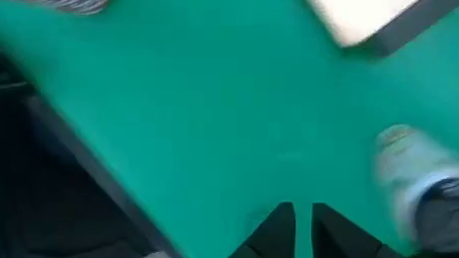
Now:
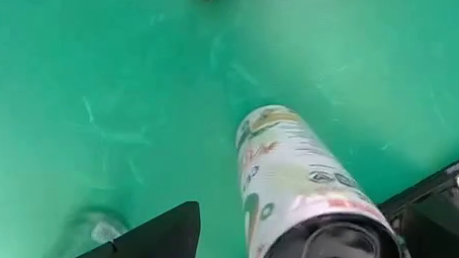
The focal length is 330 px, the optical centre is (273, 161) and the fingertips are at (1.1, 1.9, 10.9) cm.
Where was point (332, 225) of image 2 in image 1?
[451, 188]
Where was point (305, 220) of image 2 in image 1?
[432, 185]
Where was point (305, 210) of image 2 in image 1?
[430, 180]
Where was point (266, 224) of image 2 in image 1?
[406, 191]
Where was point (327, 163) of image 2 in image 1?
[443, 154]
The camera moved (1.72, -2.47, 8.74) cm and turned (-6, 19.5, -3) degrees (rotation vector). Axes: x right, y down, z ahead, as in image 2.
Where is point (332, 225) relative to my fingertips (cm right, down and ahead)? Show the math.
Match in image 1: (451, 188)
Lens distortion: small
Corrected for the turn = (451, 188) rotated by (6, -19.5, 3) degrees = (323, 158)
Parallax in y = 158 - 225 = -67 px
Pixels from centre = 158 - 161 = -3 px
Depth = (focal length · move down - pixels from centre · move ahead) / parallax = (330 · (-2.47) - (-3) · 8.74) / (-67) = (-815.1 - (-26.22)) / (-67) = -788.88 / (-67) = 11.8 cm
Right of the camera = (x - centre x) · depth / focal length = (332 - 273) · 11.8 / 330 = 2.1 cm
Down from the camera = (y - centre y) · depth / focal length = (225 - 161) · 11.8 / 330 = 2.3 cm
From the fingertips = (right, down, depth) - fingertips = (2.1, 2.3, 11.8) - (1.1, 1.9, 10.9) = (1.0, 0.4, 0.9) cm
Between the fingers? maybe
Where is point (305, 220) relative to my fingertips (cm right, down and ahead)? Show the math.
Match in image 1: (432, 185)
Lens distortion: small
Corrected for the turn = (432, 185) rotated by (6, -19.5, 3) degrees = (308, 154)
Parallax in y = 154 - 220 = -66 px
Pixels from centre = 154 - 161 = -7 px
Depth = (focal length · move down - pixels from centre · move ahead) / parallax = (330 · (-2.47) - (-7) · 8.74) / (-66) = (-815.1 - (-61.18)) / (-66) = -753.92 / (-66) = 11.4 cm
Right of the camera = (x - centre x) · depth / focal length = (305 - 273) · 11.4 / 330 = 1.1 cm
Down from the camera = (y - centre y) · depth / focal length = (220 - 161) · 11.4 / 330 = 2.0 cm
From the fingertips = (right, down, depth) - fingertips = (1.1, 2.0, 11.4) - (1.1, 1.9, 10.9) = (0.0, 0.1, 0.5) cm
Between the fingers? yes
